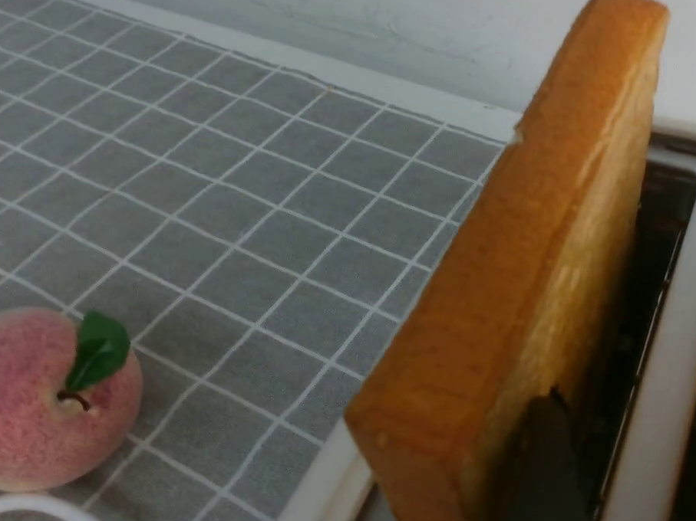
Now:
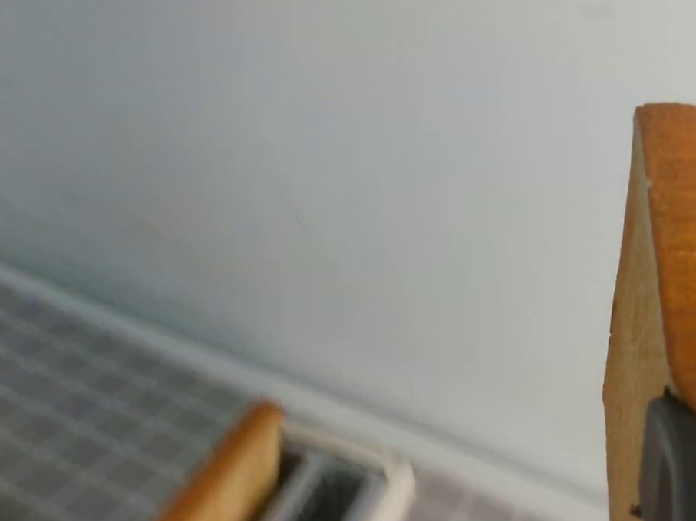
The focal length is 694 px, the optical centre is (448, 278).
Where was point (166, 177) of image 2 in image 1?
out of view
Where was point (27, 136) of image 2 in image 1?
out of view
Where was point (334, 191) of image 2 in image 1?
out of view
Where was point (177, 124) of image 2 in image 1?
out of view
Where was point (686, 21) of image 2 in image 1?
out of view
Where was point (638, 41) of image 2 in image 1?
out of view
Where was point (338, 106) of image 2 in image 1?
out of view
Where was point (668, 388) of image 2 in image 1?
on the gripper
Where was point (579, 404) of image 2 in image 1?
out of view
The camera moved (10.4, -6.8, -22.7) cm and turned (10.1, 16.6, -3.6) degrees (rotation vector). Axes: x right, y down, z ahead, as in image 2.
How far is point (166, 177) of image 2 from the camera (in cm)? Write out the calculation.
Match in image 1: out of view, so can't triangulate
Estimated depth ≈ 61.5 cm
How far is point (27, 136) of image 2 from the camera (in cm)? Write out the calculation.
Match in image 1: out of view, so can't triangulate
Estimated depth ≈ 63.4 cm
